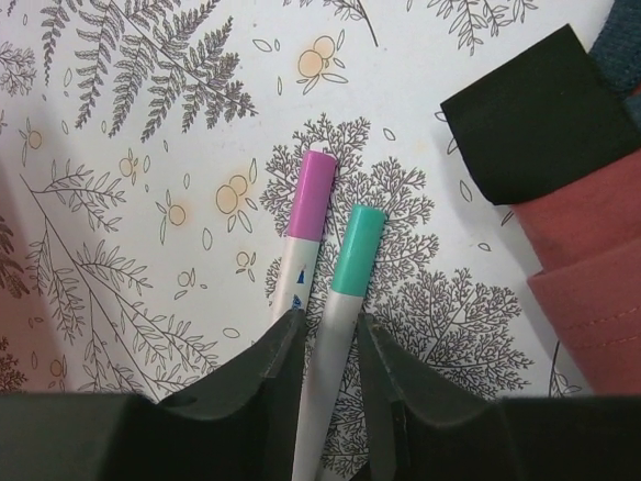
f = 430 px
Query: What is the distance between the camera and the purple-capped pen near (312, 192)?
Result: I'd say 14.9 cm.
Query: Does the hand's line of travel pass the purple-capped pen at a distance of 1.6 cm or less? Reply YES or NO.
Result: NO.
